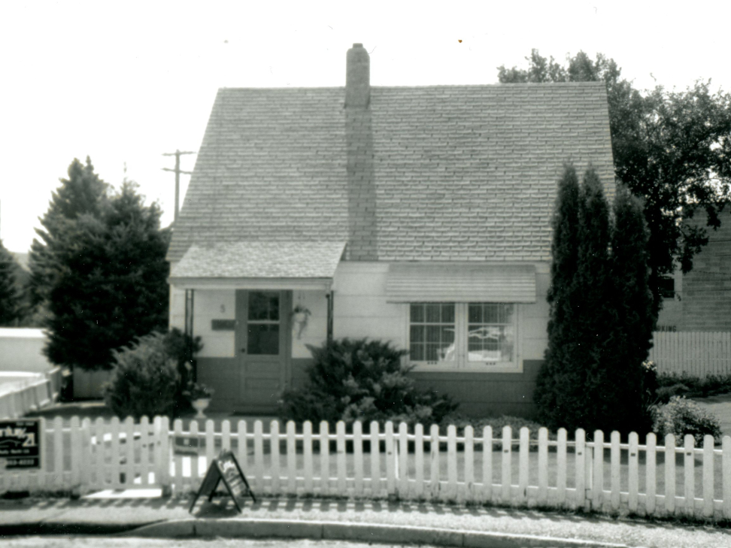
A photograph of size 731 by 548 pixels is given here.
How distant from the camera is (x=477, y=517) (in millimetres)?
7673

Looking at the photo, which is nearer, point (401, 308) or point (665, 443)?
point (665, 443)

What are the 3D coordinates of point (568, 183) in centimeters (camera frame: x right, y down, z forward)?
(312, -140, 1219)

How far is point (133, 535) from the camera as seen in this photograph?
290 inches

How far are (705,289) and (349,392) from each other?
70.0 ft

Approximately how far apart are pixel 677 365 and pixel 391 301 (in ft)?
40.5

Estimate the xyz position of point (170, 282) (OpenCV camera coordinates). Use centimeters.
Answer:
(-312, 13, 1279)

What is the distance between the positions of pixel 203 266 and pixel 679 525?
27.5 ft

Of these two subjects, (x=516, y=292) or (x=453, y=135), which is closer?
(x=516, y=292)

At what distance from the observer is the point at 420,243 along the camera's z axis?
14016 millimetres

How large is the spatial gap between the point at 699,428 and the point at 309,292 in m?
6.63

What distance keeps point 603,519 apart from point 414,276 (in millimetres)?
6427

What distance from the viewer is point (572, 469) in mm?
10017

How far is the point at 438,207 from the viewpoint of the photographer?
47.7 feet

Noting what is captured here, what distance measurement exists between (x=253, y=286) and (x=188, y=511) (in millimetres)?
5501

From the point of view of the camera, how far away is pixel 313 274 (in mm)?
12650

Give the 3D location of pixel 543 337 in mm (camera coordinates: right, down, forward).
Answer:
(3030, 1076, 13518)

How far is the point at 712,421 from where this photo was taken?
12.0m

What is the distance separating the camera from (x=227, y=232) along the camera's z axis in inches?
569

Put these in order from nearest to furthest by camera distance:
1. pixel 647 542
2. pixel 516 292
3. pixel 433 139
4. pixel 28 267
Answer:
pixel 647 542 < pixel 516 292 < pixel 433 139 < pixel 28 267

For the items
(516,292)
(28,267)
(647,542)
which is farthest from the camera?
(28,267)

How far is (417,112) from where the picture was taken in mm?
16327

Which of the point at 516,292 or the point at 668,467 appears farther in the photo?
the point at 516,292
